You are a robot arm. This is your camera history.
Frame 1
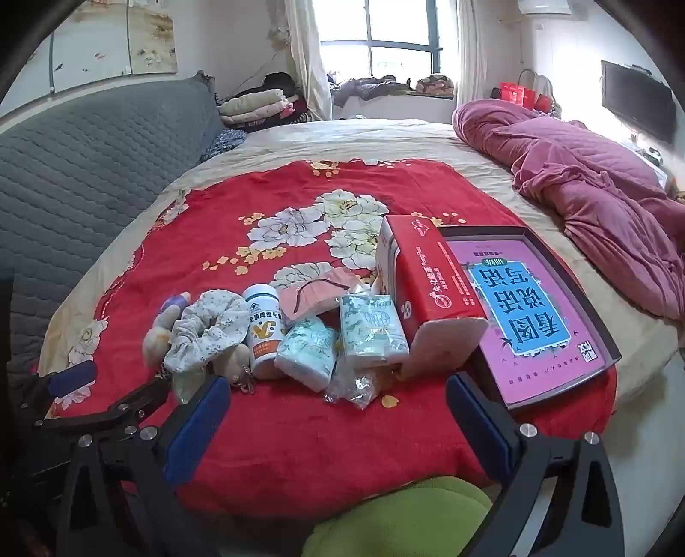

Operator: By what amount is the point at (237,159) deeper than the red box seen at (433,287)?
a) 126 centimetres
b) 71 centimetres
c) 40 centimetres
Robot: b
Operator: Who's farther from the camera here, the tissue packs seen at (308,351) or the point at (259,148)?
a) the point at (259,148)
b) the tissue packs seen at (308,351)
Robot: a
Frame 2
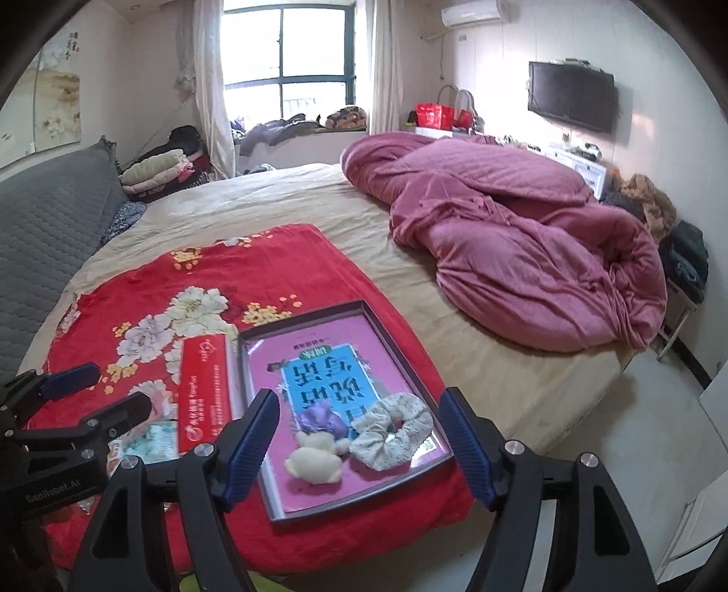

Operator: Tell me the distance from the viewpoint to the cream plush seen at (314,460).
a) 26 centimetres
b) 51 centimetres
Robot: a
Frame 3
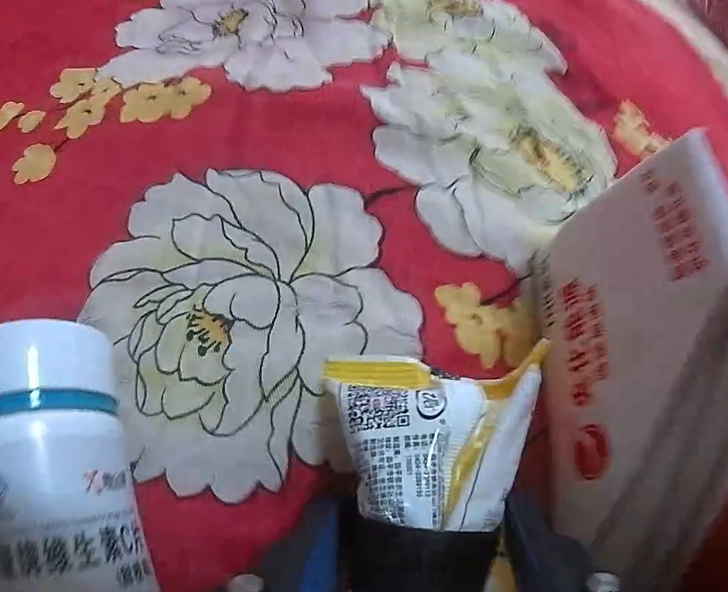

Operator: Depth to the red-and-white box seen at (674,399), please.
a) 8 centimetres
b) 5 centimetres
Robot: a
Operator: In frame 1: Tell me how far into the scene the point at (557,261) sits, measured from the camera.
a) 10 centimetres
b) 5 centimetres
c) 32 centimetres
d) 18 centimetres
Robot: c
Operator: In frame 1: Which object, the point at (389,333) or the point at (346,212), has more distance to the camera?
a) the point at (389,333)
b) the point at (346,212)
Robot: b
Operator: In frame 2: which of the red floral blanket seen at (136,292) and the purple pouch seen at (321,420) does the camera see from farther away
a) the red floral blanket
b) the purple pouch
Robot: a
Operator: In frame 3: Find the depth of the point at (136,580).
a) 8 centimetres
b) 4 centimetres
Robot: a
